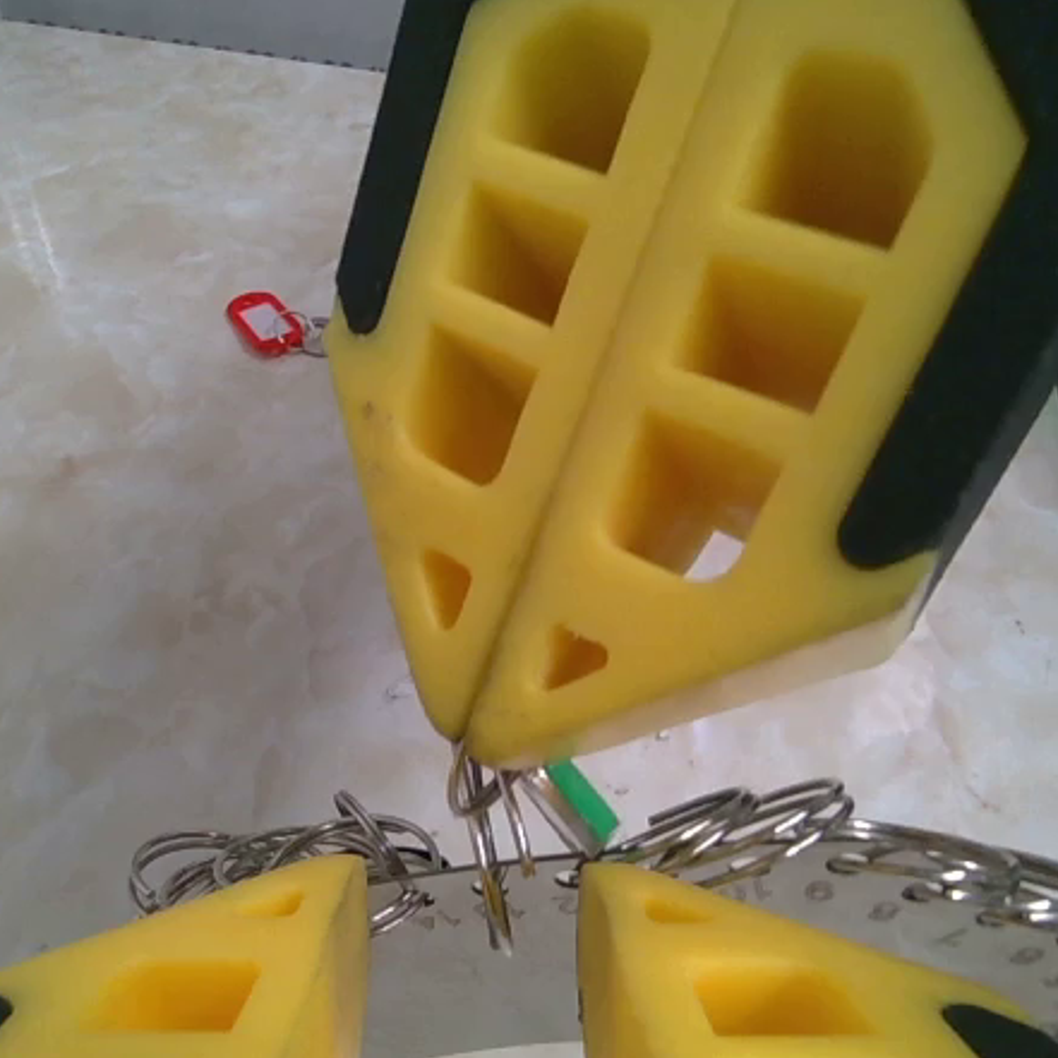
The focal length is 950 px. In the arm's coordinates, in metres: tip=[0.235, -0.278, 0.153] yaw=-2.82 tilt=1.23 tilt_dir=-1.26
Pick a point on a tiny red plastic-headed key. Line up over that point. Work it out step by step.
Tiny red plastic-headed key: at (262, 322)
Where the gripper would land: (474, 906)
Error right in the image ≈ -0.086 m
Error up in the image ≈ 0.308 m
Image right, in the arm's axes = (cos(yaw), sin(yaw)) = (cos(-2.82), sin(-2.82)) = (-0.949, -0.316)
Image up, in the arm's axes = (-sin(yaw), cos(yaw)) = (0.316, -0.949)
Move = error right * image right + error up * image up = -0.086 * (-0.949, -0.316) + 0.308 * (0.316, -0.949) = (0.179, -0.265) m
Target = tip + move = (0.235, -0.278) + (0.179, -0.265) = (0.414, -0.543) m
Distance to move = sqrt(0.179^2 + (-0.265)^2) = 0.320 m
Lined up before the move (within 0.02 m)? 0.320 >= 0.02, so no
